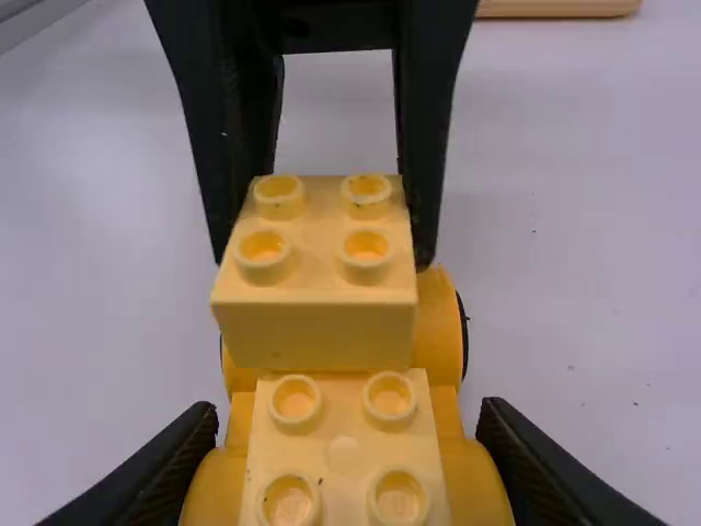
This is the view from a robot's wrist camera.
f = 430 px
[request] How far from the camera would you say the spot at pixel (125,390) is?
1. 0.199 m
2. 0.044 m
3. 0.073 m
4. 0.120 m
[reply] 4.
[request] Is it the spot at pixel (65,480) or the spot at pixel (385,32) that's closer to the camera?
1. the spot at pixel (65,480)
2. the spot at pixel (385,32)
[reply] 1.
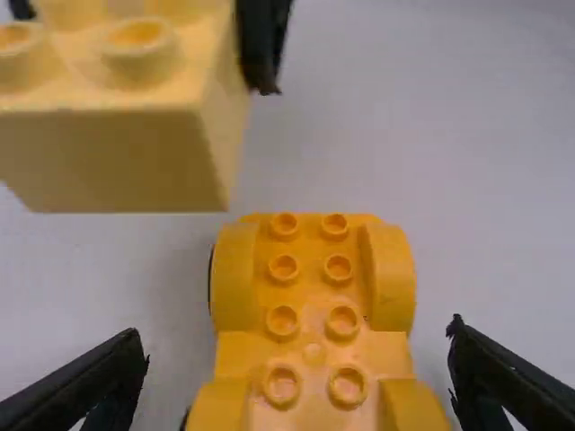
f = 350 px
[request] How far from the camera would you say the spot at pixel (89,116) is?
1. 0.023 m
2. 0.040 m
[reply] 2.
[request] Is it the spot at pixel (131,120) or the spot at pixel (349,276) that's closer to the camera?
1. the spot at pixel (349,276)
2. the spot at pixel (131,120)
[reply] 2.
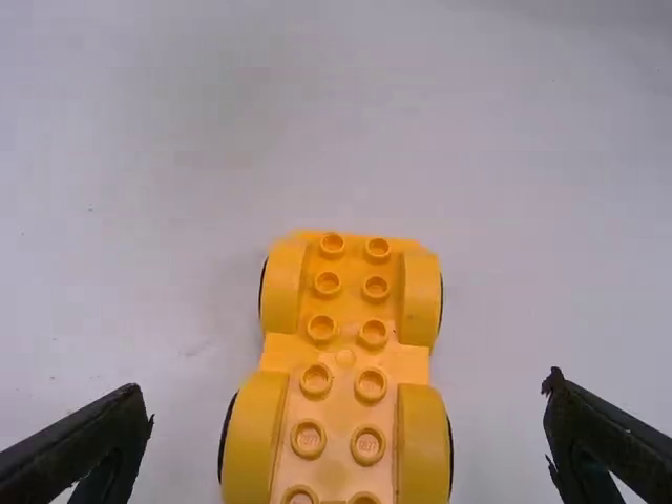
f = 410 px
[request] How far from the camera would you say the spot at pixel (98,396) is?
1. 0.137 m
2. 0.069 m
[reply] 1.
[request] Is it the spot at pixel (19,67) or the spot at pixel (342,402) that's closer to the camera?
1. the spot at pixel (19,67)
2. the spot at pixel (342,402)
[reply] 2.
